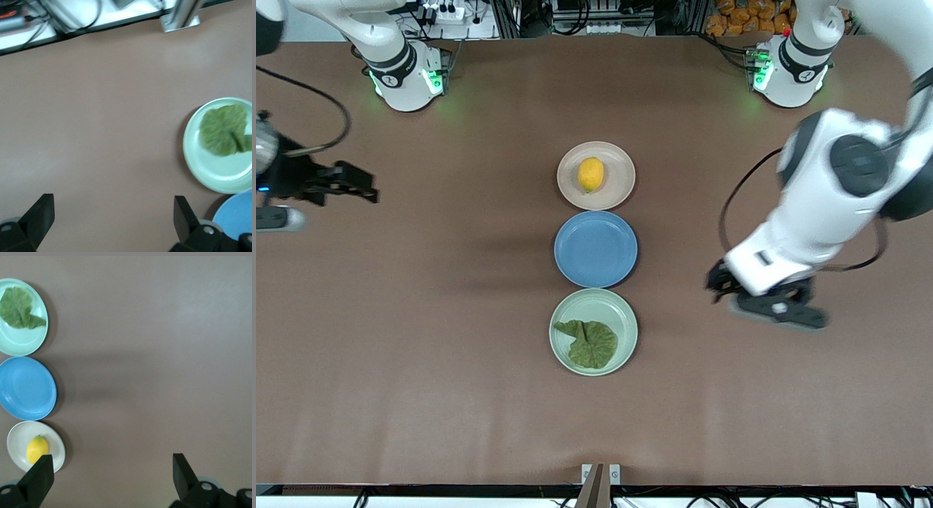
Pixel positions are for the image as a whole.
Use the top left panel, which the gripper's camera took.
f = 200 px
> how far ahead along the gripper direction is the lettuce at (225, 130)
Give it in meters.
0.275 metres
> how far ahead along the gripper direction is the mint plate at (251, 173)
Give it in meters.
0.263 metres
> Could you work out how far sideways the hand has to go to line up with the lettuce at (225, 130)? Give it in meters.
0.221 metres to the right
> what sideways move puts the gripper in line with the mint plate at (251, 173)? Give it in meters.
0.276 metres to the right
